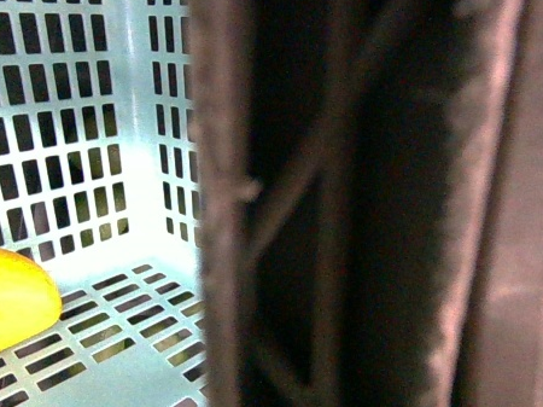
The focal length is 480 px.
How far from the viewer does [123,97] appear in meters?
0.33

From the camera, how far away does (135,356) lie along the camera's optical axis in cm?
27.8

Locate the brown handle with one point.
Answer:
(400,214)

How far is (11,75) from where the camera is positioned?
0.911ft

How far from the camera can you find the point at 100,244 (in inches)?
13.60

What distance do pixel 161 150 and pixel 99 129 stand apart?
0.134 ft

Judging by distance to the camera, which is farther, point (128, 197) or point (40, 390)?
point (128, 197)

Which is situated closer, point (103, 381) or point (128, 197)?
point (103, 381)

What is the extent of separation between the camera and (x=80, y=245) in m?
0.34

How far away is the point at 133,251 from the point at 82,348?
0.306 ft

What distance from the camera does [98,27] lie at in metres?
0.30

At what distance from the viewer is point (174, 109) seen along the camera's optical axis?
1.024 ft

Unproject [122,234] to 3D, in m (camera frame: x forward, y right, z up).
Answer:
(0.357, -0.108, -0.023)

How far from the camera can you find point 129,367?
271 mm

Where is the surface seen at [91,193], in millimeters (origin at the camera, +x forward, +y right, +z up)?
(333, -121, 6)

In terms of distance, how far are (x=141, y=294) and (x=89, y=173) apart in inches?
3.44

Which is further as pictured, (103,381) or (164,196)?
(164,196)
